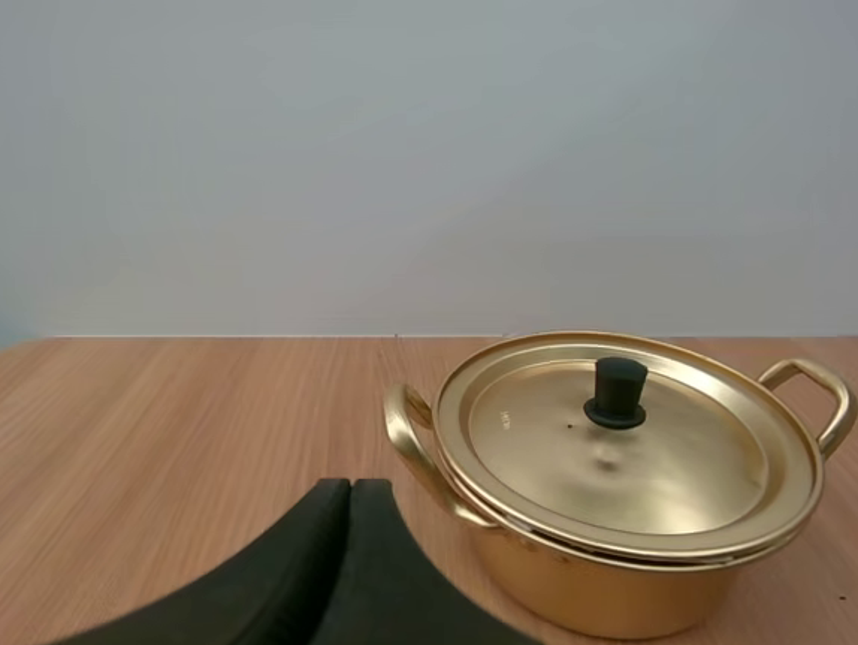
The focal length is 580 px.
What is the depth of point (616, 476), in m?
0.237
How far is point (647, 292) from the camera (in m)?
0.489
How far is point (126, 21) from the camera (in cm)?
38.8
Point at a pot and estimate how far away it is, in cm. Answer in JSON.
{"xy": [619, 558], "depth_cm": 20.4}
